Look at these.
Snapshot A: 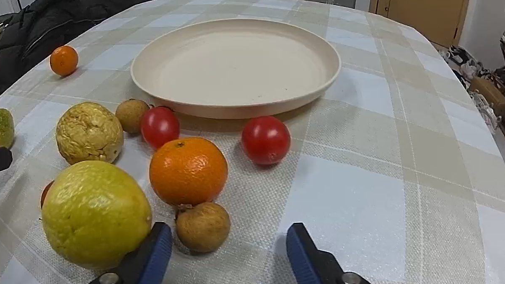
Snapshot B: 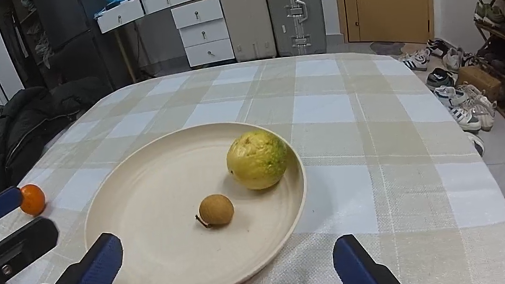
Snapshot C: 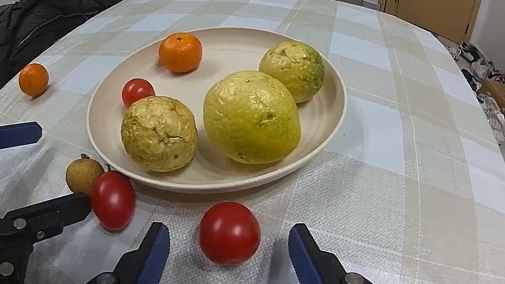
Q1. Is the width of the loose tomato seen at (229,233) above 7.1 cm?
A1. Nope.

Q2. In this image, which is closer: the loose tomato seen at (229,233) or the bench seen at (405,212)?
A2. Between the loose tomato seen at (229,233) and the bench seen at (405,212), the one that comes first in depth is the loose tomato.

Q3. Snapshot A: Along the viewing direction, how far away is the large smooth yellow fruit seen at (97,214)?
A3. In camera coordinates, the large smooth yellow fruit seen at (97,214) has a depth of 8.5 cm.

